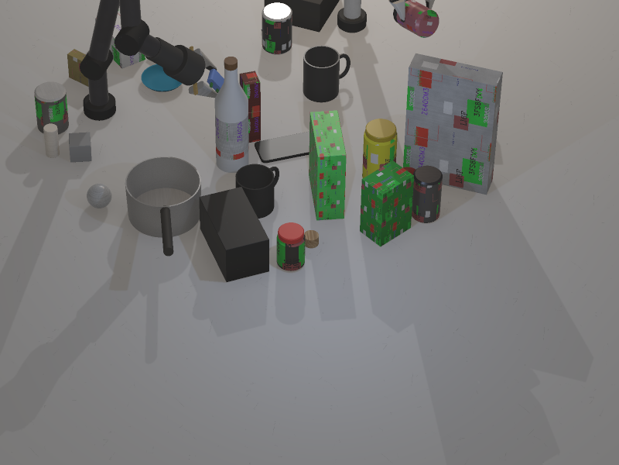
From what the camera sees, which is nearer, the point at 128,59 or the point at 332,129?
the point at 332,129

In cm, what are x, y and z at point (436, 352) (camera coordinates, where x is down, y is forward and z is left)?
(25.4, 449.8, -26.9)

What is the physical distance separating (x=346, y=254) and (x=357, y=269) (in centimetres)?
5.2

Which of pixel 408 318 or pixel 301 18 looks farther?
pixel 301 18

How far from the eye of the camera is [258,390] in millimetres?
4411

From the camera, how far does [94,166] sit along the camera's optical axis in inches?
193.67

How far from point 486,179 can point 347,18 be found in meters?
0.683

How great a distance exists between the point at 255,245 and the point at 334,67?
63.4 cm

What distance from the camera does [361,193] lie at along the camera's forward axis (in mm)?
4688

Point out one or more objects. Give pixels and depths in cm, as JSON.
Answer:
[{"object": "can", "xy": [277, 28], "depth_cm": 516.9}, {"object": "plug", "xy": [215, 80], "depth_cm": 486.6}]

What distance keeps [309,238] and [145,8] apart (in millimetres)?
964

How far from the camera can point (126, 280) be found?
464.4 cm

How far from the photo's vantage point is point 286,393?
14.458 feet

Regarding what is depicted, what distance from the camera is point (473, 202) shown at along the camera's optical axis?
190.70 inches

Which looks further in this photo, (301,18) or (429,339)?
(301,18)

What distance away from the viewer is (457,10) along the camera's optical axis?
17.621 feet

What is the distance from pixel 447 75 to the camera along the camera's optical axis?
4669mm

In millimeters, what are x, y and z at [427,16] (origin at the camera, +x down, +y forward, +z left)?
(-476, 4680, -261)
